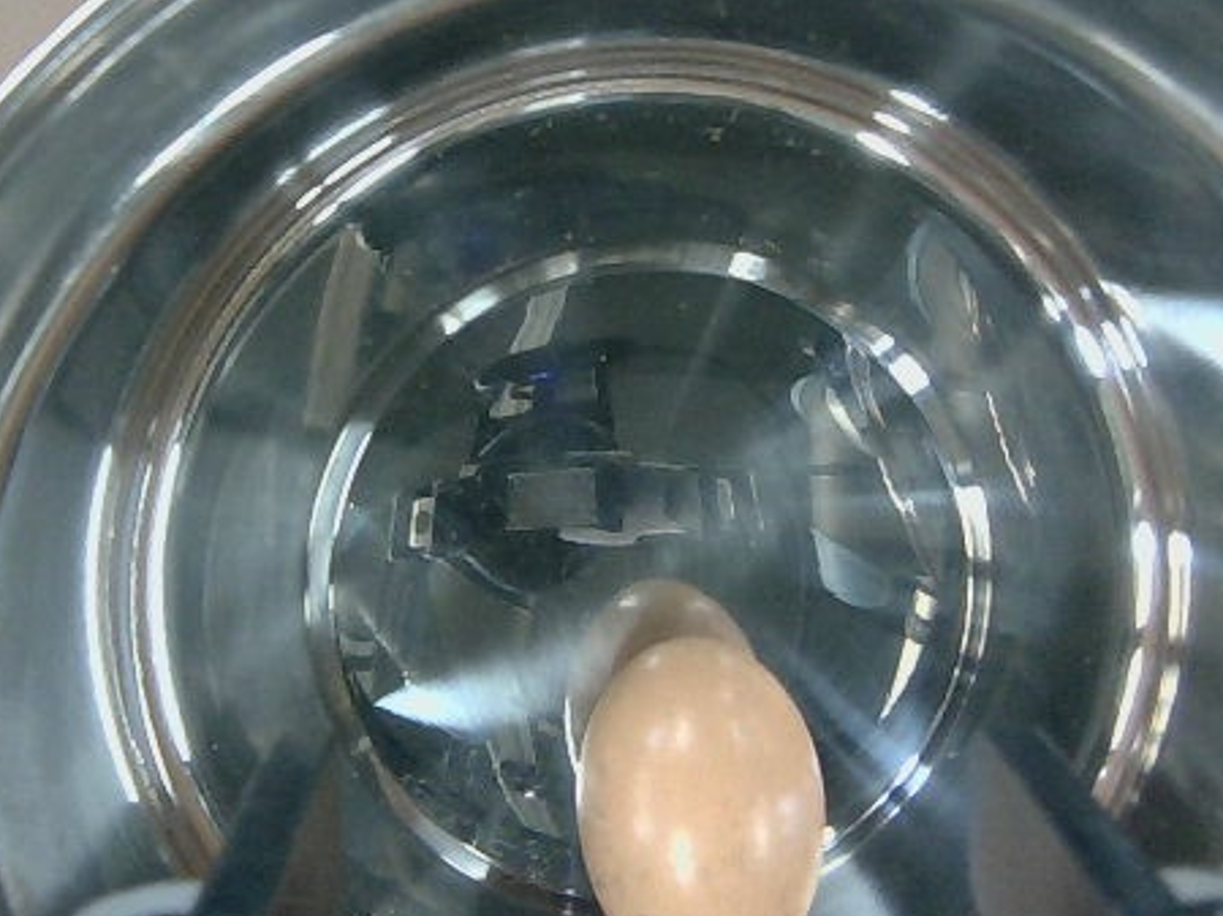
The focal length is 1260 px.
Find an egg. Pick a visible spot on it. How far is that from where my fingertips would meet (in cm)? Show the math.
Where the fingertips would meet: pixel (650, 779), depth ≈ 16.0 cm
Egg: pixel (699, 786), depth ≈ 21.1 cm
Forward = object depth - fingertip depth = 21.1 - 16.0 = 5.1 cm
Right of the fingertips ≈ 1.2 cm
Down from the fingertips ≈ 2.0 cm
Total distance = √(forward² + right² + down²) = √(5.1² + 1.2² + 2.0²) = 5.6 cm
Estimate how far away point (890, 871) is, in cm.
24.4
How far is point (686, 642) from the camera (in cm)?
23.6
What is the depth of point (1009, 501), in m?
0.243
